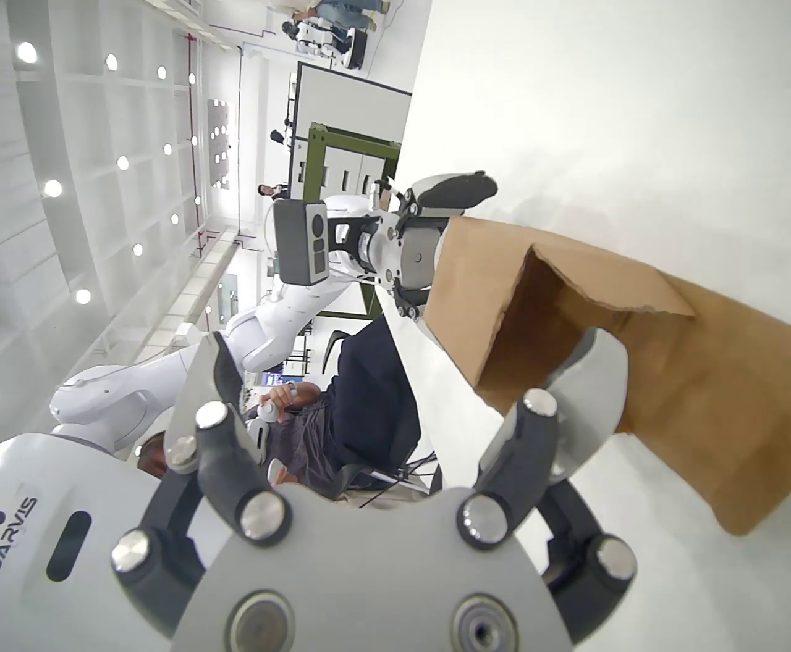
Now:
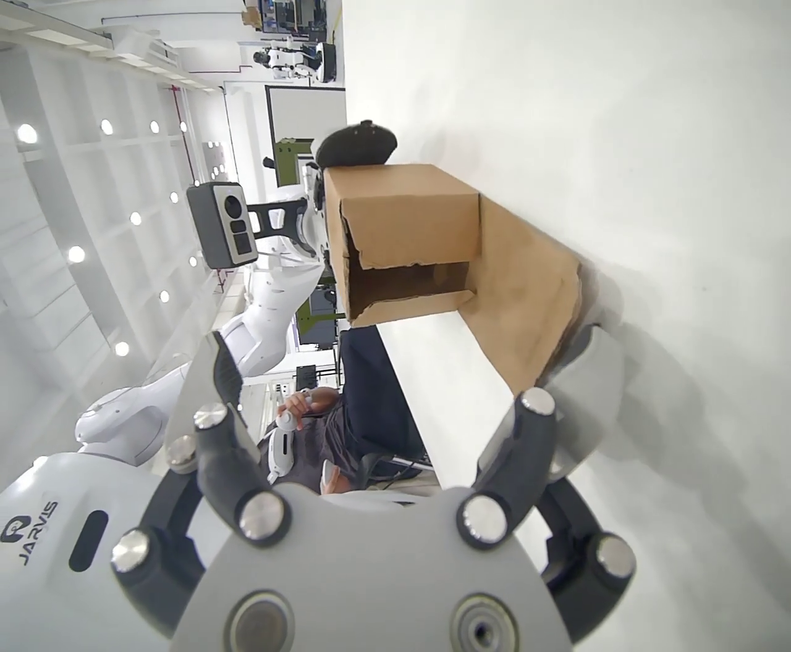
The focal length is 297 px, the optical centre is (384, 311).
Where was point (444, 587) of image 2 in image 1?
on the gripper
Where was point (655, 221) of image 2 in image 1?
out of view
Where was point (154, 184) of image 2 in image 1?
[149, 132]
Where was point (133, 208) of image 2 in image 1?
[122, 152]
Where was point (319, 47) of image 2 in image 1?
[350, 32]
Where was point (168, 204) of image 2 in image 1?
[160, 155]
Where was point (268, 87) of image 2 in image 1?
[301, 65]
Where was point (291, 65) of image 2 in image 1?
[319, 43]
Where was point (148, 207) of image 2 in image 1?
[139, 154]
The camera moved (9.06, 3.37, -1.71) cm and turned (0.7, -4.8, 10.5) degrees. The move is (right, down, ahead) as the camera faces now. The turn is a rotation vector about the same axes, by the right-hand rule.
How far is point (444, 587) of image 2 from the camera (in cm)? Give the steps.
In image 1: it moves with the camera, so can't triangulate
Estimated depth ≈ 4.8 cm
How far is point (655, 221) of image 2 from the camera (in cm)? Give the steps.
In image 1: out of view, so can't triangulate
Estimated depth ≈ 7.2 cm
